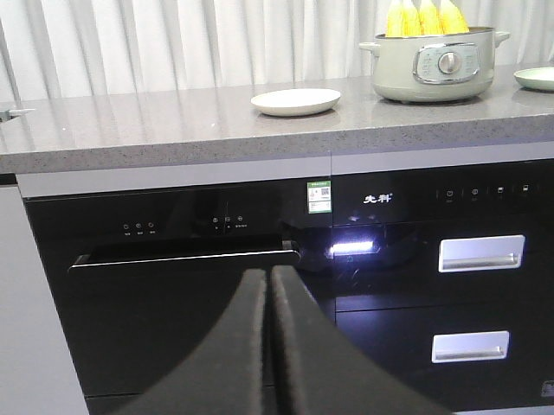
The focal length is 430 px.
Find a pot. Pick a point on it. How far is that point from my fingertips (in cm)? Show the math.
Where the fingertips would meet: pixel (266, 297), depth ≈ 12.0 cm
Pot: pixel (435, 68), depth ≈ 81.5 cm
Forward = object depth - fingertip depth = 81.5 - 12.0 = 69.5 cm
Right of the fingertips ≈ 32.3 cm
Down from the fingertips ≈ -26.2 cm
Total distance = sqrt(forward^2 + right^2 + down^2) = sqrt(69.5^2 + 32.3^2 + (-26.2)^2) = 81.0 cm
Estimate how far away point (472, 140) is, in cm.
75.9
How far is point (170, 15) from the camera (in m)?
1.29
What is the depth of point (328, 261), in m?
0.87
